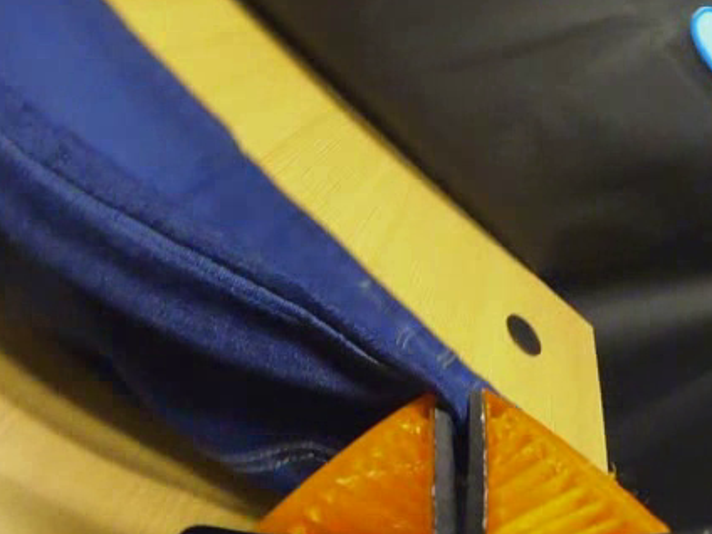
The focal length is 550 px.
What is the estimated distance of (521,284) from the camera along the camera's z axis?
0.634 meters

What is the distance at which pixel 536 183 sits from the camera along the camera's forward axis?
56.6cm

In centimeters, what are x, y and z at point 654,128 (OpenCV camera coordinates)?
(29.8, -15.1, 46.3)

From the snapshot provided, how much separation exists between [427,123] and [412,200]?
9.7 cm

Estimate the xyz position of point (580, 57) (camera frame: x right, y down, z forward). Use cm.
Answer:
(21.0, -22.2, 44.0)

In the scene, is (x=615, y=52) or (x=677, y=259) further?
(x=677, y=259)

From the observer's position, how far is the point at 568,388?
55.5cm

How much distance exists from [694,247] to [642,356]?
0.229 meters

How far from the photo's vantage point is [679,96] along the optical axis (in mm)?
431

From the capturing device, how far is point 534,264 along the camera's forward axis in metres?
0.665

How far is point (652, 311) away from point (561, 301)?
137 mm

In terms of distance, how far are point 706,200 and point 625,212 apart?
10.1 centimetres

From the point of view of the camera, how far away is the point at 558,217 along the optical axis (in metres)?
0.596

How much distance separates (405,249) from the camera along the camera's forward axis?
0.505 m

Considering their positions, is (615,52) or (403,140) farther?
(403,140)

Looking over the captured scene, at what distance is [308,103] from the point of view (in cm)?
53.3
